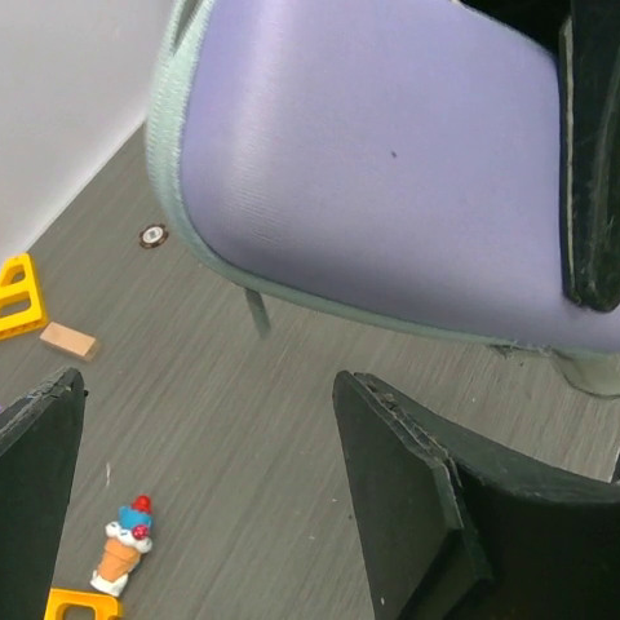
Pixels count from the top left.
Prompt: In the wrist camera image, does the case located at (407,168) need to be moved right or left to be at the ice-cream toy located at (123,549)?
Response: left

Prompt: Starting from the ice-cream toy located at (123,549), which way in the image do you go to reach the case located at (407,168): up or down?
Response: up

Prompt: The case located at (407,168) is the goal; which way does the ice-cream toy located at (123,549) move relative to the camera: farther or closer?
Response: closer

